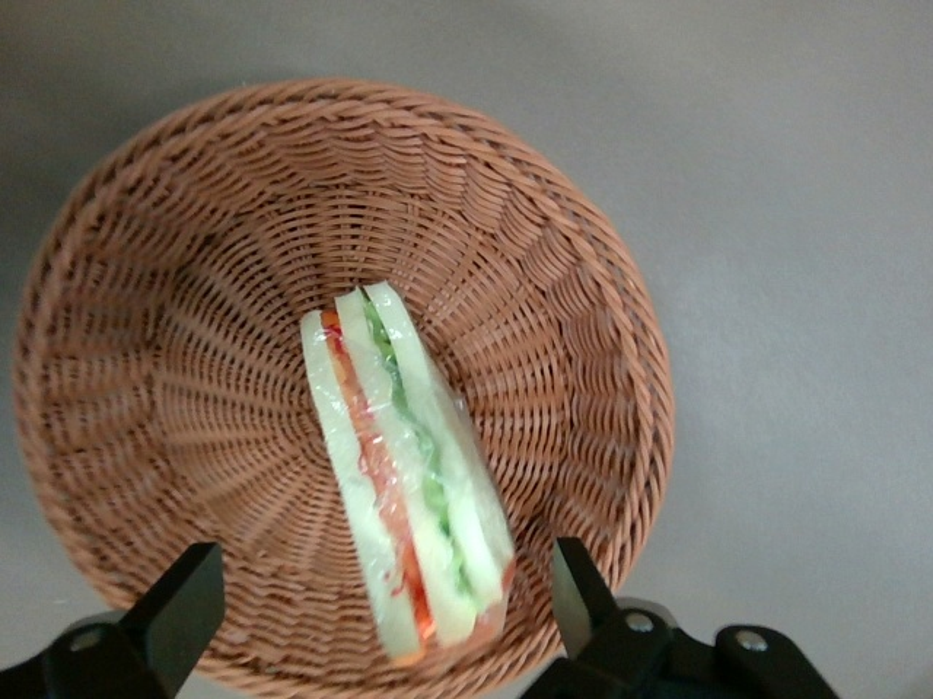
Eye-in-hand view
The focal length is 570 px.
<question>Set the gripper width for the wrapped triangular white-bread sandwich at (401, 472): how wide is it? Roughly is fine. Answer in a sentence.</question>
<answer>The wrapped triangular white-bread sandwich at (401, 472) is approximately 5cm in width.</answer>
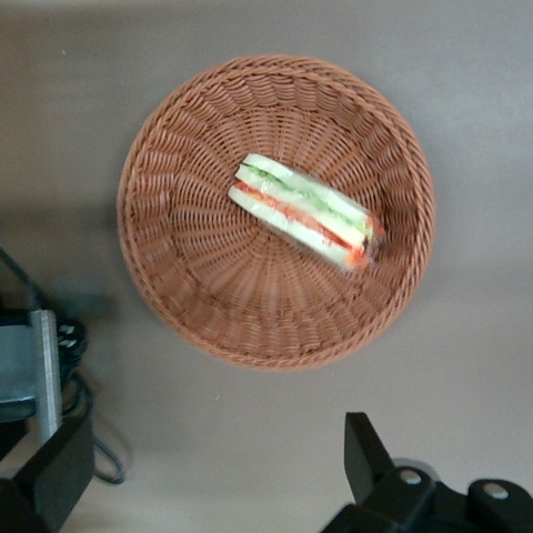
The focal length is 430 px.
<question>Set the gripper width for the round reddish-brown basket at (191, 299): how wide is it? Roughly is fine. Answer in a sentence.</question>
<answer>The round reddish-brown basket at (191, 299) is approximately 29cm in width.</answer>
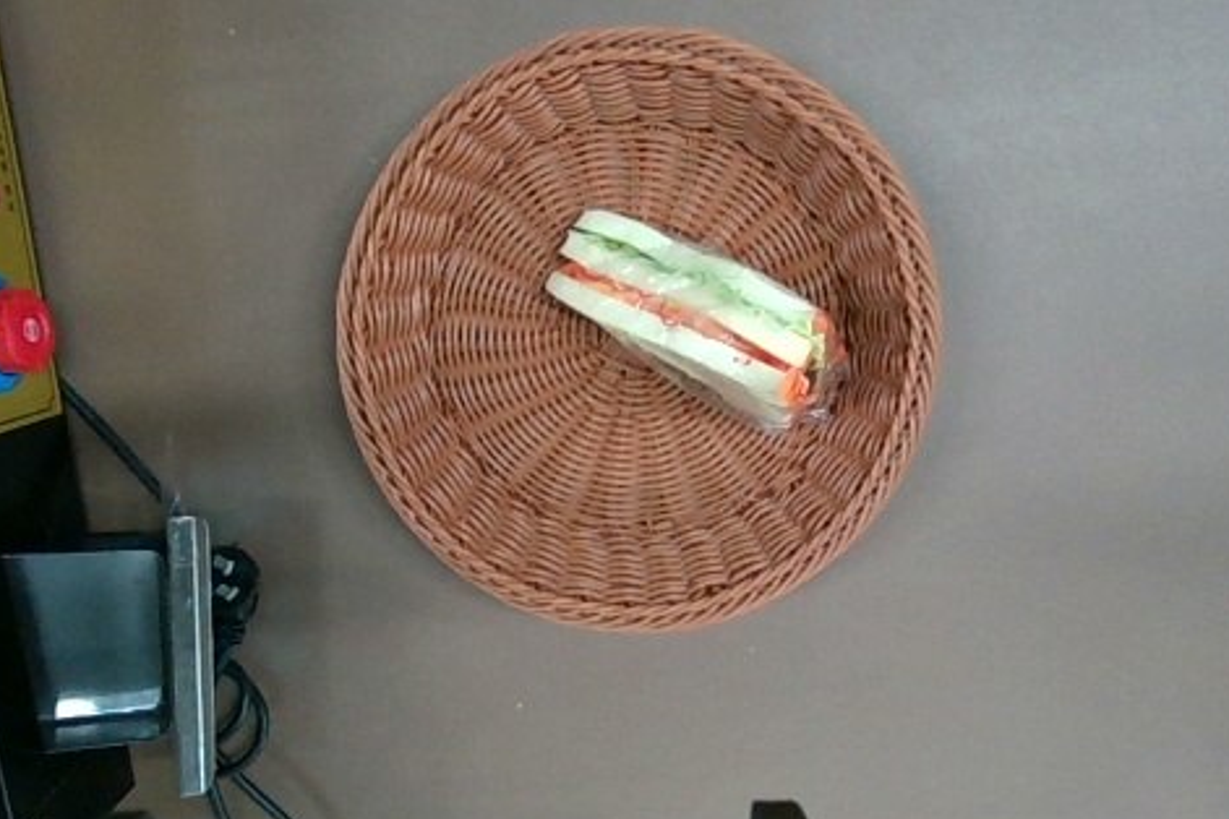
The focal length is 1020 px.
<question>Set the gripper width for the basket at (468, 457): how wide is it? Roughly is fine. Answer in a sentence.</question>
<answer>The basket at (468, 457) is approximately 29cm in width.</answer>
